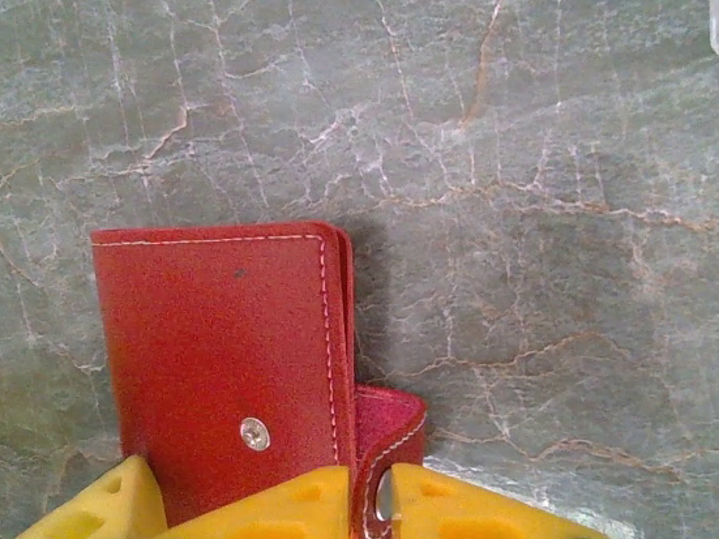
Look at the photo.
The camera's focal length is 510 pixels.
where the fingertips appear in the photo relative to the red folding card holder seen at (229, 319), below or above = Below.
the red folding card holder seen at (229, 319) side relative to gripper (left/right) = Left.
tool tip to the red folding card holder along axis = 3.7 centimeters.
